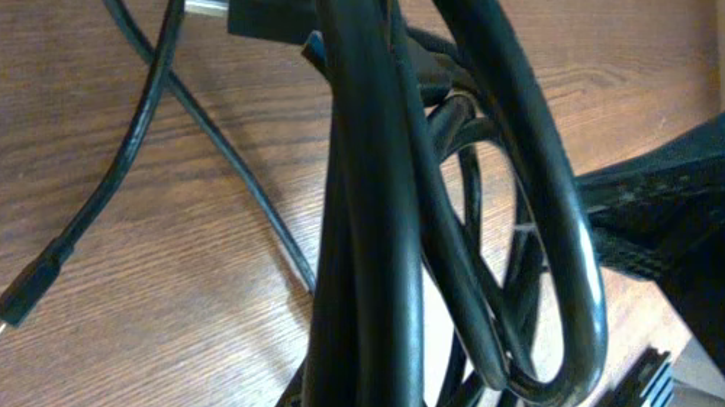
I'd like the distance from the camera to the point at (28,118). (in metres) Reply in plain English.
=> About 0.163m from the camera.
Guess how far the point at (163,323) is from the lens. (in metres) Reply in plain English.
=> I'd estimate 0.194m.
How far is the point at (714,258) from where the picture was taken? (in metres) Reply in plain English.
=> I'd say 0.153m.
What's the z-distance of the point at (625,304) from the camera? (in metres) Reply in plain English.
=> About 0.503m.
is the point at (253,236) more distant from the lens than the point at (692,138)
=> Yep
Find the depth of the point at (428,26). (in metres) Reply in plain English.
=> Looks like 0.295m.
